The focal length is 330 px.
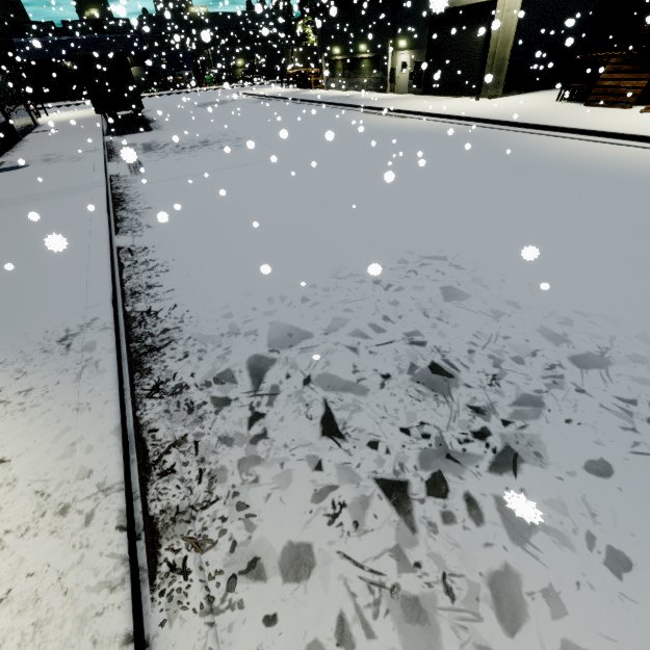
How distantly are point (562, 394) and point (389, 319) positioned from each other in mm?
2075

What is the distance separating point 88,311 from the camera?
15.5 feet

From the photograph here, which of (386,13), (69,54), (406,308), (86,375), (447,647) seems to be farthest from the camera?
(69,54)

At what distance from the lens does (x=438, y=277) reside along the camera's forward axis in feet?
17.4

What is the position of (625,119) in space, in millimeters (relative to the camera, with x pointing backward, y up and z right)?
(-12588, 7777, 11348)

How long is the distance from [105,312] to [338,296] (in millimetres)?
3308

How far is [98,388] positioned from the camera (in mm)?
3500

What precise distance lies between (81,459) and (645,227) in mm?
9203

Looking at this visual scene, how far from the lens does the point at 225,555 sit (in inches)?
97.9

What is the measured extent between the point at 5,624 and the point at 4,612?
0.26 ft

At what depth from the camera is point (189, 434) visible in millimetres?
3337

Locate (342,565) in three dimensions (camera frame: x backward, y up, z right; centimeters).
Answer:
(-240, -174, 13)

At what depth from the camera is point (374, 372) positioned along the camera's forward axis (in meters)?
3.81

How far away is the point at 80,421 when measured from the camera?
3189mm

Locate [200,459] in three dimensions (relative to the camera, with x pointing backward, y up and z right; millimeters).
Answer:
(-3130, -1262, -1174)

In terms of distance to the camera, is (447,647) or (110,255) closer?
(447,647)

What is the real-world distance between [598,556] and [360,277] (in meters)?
4.18

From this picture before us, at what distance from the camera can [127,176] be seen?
12130 mm

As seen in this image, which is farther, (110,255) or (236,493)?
(110,255)

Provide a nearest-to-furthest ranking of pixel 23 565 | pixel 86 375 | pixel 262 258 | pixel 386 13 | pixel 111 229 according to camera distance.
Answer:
pixel 23 565 → pixel 86 375 → pixel 262 258 → pixel 111 229 → pixel 386 13

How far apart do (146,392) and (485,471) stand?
3505 mm

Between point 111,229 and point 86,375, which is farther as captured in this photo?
point 111,229

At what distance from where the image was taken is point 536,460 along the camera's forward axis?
2.89 m
